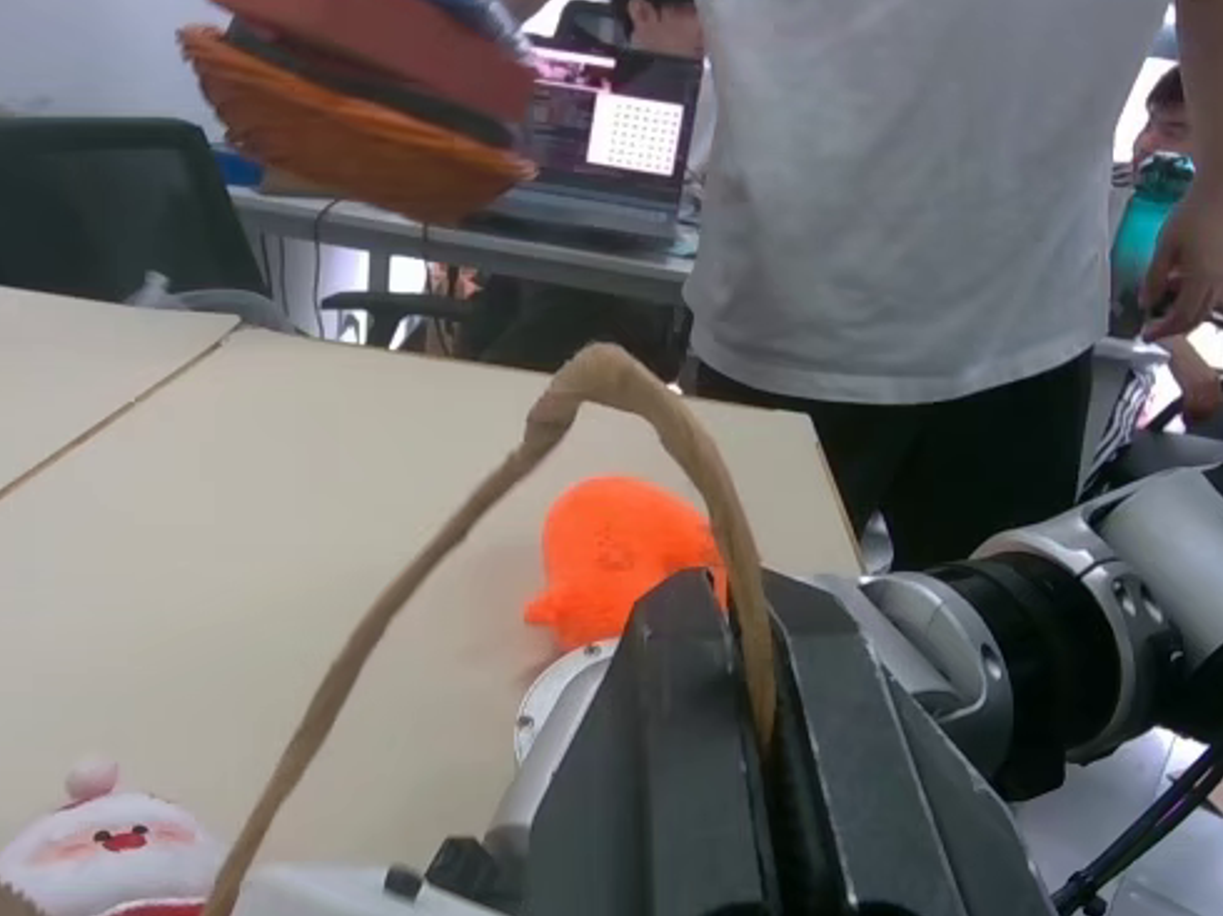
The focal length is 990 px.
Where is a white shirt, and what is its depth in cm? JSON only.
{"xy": [939, 148], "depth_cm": 79.0}
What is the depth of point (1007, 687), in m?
0.250
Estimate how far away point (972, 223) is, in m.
0.817
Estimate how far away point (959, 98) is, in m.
0.769
